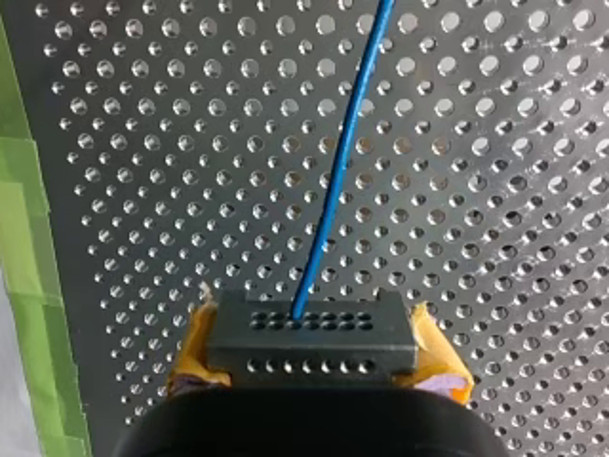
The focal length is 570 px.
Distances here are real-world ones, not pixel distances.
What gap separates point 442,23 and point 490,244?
0.398 feet

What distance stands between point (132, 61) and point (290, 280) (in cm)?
15.3

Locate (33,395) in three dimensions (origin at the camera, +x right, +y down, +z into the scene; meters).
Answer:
(-0.202, 0.124, 0.426)

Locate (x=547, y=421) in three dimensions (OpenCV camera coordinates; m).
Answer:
(0.157, 0.125, 0.368)

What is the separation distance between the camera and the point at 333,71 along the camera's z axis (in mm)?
296

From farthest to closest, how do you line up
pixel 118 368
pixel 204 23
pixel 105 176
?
pixel 118 368
pixel 105 176
pixel 204 23

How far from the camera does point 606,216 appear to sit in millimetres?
305

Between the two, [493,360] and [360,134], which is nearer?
[360,134]

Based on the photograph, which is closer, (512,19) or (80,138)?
(512,19)

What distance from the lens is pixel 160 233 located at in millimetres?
351

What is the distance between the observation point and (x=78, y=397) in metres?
0.420

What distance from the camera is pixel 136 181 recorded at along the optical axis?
1.111 feet

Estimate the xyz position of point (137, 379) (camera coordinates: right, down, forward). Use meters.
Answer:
(-0.118, 0.107, 0.404)

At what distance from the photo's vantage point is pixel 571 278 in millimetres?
323

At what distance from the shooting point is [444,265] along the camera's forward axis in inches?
13.04

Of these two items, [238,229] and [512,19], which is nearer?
[512,19]

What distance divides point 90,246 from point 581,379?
31.5 cm

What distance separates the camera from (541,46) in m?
0.276

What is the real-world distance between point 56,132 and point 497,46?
0.244 meters

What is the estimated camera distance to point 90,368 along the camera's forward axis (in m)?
0.406

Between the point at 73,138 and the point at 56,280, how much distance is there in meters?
0.102

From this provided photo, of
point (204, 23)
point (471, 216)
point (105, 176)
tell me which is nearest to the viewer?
point (204, 23)

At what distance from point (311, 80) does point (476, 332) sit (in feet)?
0.585
